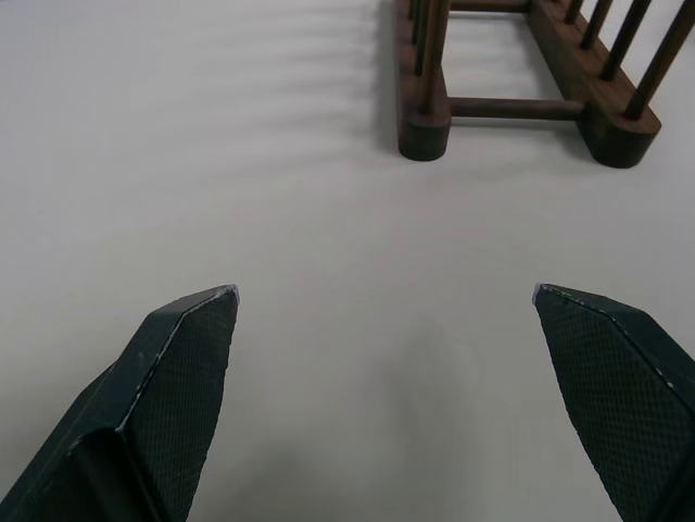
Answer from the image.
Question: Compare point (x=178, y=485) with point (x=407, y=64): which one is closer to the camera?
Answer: Point (x=178, y=485).

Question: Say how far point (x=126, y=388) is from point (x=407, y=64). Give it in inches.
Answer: Approx. 8.5 inches.

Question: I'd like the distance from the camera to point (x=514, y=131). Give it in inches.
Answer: Approx. 8.4 inches.

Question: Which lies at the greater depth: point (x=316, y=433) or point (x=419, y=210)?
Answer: Point (x=419, y=210).

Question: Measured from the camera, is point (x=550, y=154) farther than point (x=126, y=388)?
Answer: Yes.

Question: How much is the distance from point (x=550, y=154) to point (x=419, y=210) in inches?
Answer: Approx. 3.1 inches.

